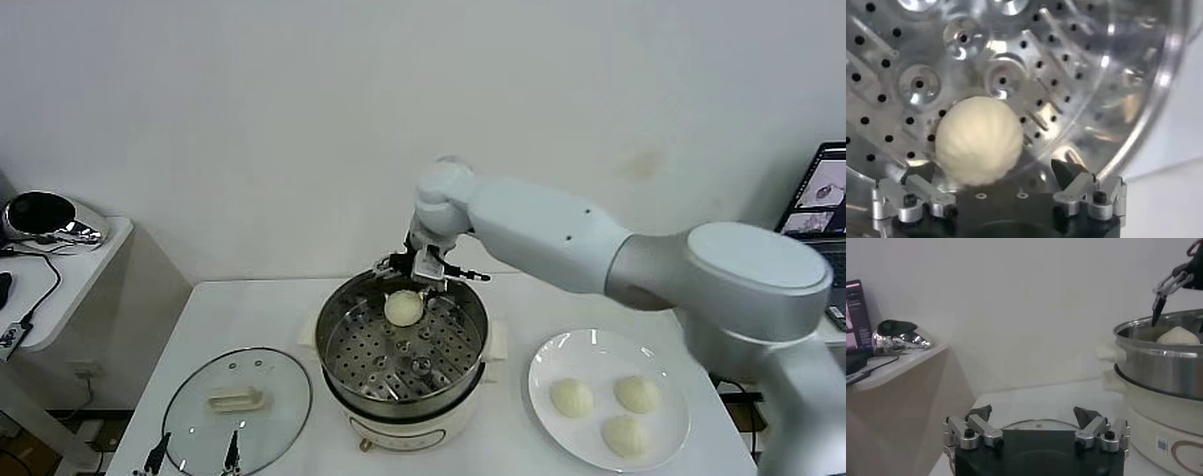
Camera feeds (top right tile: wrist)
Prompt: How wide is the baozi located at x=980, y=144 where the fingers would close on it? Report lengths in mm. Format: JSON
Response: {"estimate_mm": 77}

